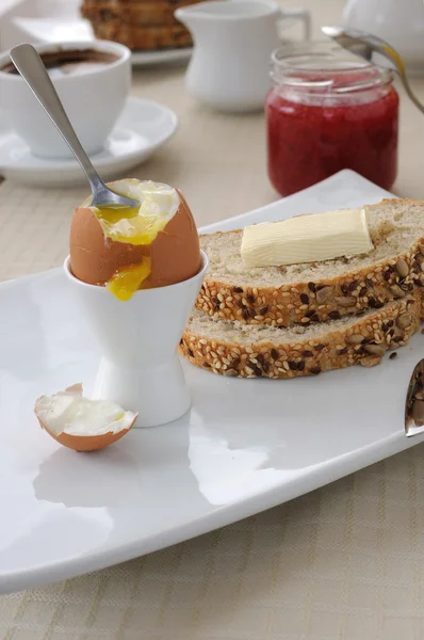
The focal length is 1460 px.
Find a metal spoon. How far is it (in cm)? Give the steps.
Pixel: (62, 122)
Opposite edges: (17, 47), (115, 207)
Size in pixels = sqrt((115 - 17)**2 + (207 - 47)**2) = 188 px
Actual size ~ 7.1 cm
Distance = focal length * actual size / size in pixels = 1460 * 7.1 / 188 = 55.1 cm
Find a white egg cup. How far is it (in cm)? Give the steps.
Pixel: (141, 346)
Opposite edges: (134, 294), (153, 425)
Size in pixels = sqrt((153 - 134)**2 + (425 - 294)**2) = 132 px
Actual size ~ 4.7 cm
Distance = focal length * actual size / size in pixels = 1460 * 4.7 / 132 = 52.0 cm
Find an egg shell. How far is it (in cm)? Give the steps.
Pixel: (124, 255)
Opposite edges: (70, 250), (199, 250)
Size in pixels = 199 - 70 = 129 px
Actual size ~ 4.5 cm
Distance = focal length * actual size / size in pixels = 1460 * 4.5 / 129 = 50.9 cm
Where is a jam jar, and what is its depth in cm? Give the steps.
Pixel: (329, 117)
Opposite edges: (297, 45), (384, 188)
Size in pixels = sqrt((384 - 297)**2 + (188 - 45)**2) = 167 px
Actual size ~ 8.4 cm
Distance = focal length * actual size / size in pixels = 1460 * 8.4 / 167 = 73.4 cm
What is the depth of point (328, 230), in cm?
58.7
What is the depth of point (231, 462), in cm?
50.5
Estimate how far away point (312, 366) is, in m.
0.56
